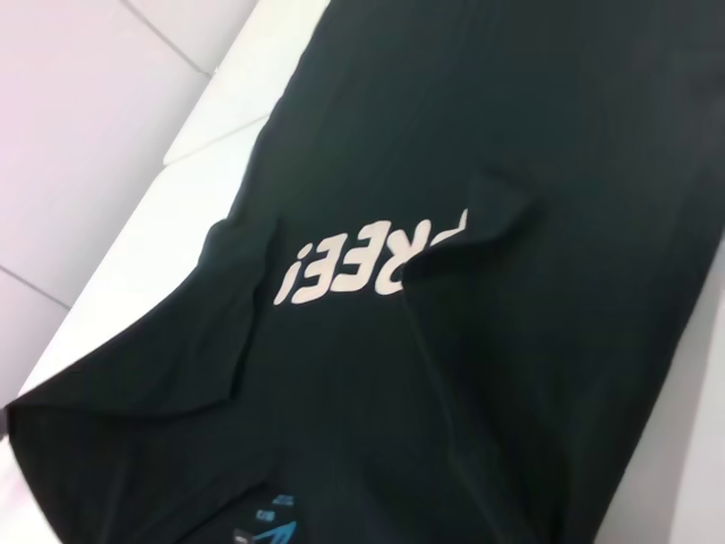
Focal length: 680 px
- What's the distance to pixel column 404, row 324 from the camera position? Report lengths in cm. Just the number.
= 36.4
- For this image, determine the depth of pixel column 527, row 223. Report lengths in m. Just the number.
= 0.345
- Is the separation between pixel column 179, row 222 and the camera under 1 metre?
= Yes.
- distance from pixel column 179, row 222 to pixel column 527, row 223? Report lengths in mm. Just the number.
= 497
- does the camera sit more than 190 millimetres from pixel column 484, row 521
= Yes.
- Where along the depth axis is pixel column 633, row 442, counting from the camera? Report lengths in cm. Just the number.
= 25.0
